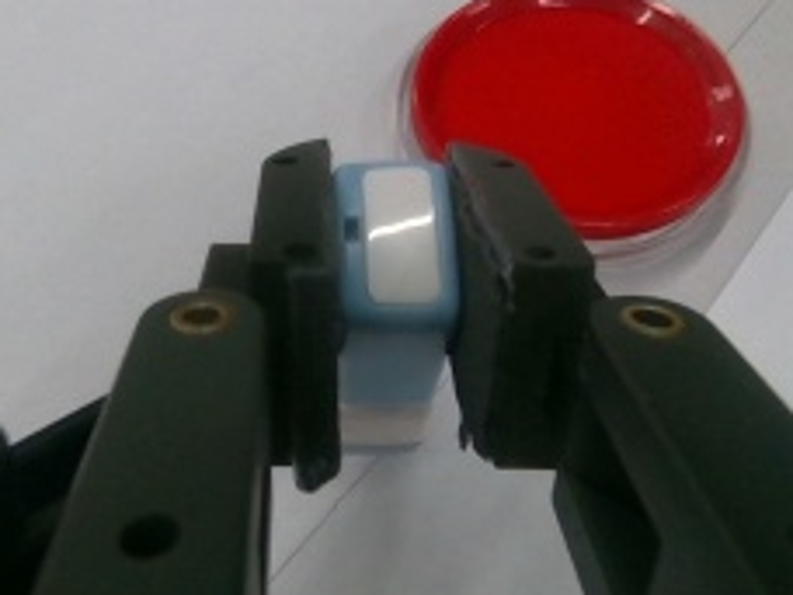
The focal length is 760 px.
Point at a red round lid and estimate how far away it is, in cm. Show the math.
Pixel: (572, 78)
Edge pixels: (438, 25), (726, 173)
Size in pixels = sqrt((726 - 438)**2 + (173 - 25)**2) = 324 px
Physical size ~ 7.5 cm
Distance from the camera = focal length * physical size / size in pixels = 760 * 7.5 / 324 = 17.6 cm
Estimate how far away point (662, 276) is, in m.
0.167
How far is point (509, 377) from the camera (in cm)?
8.8
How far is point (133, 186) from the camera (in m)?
0.188
